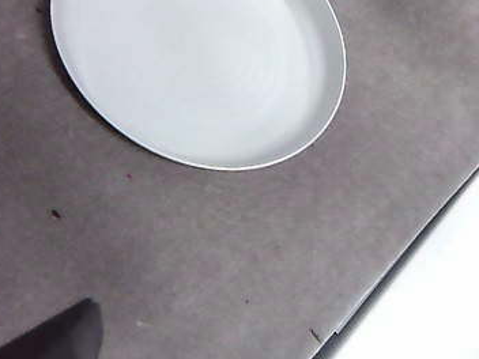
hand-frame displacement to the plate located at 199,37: 7.6 centimeters to the left, 0.8 centimeters up, 29.5 centimeters forward
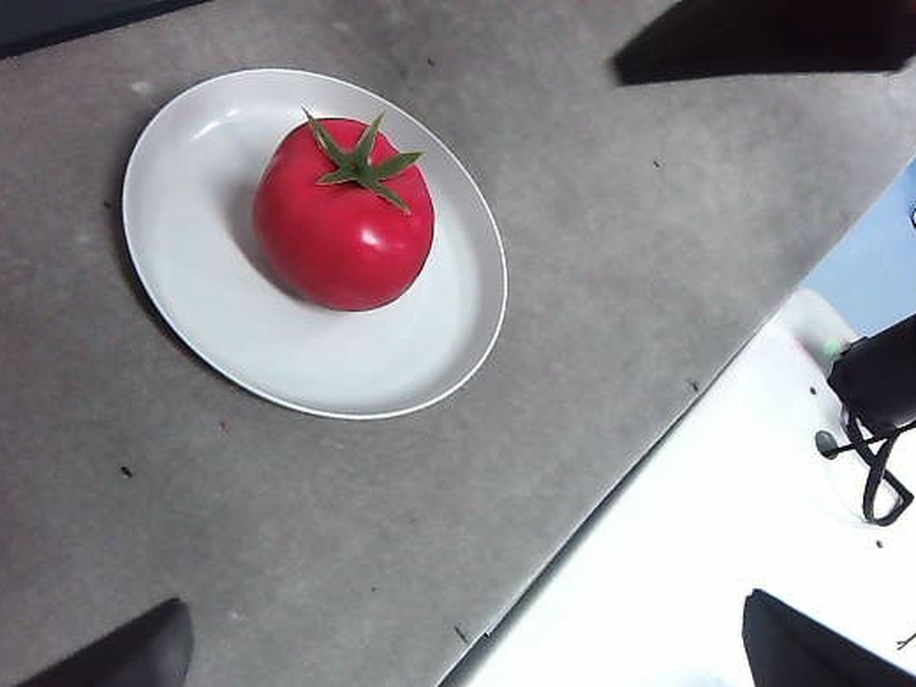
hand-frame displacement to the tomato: 5.4 centimeters to the left, 3.9 centimeters up, 23.6 centimeters forward
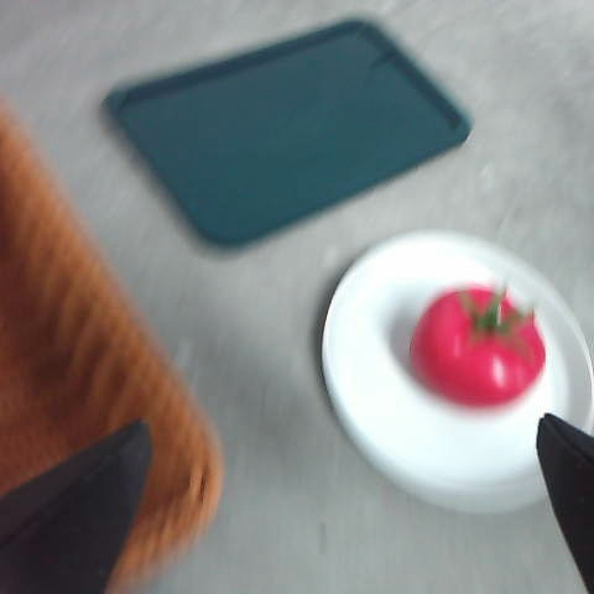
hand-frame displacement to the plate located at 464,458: 7.3 centimeters to the right, 14.6 centimeters down, 18.9 centimeters forward
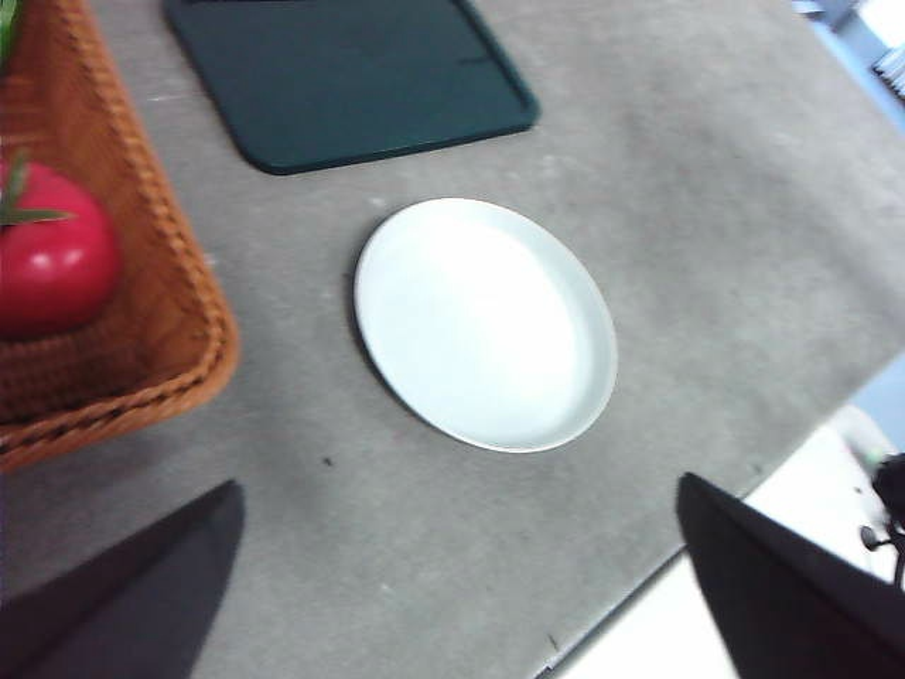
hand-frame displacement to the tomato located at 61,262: 16.8 centimeters to the left, 0.7 centimeters up, 15.8 centimeters forward
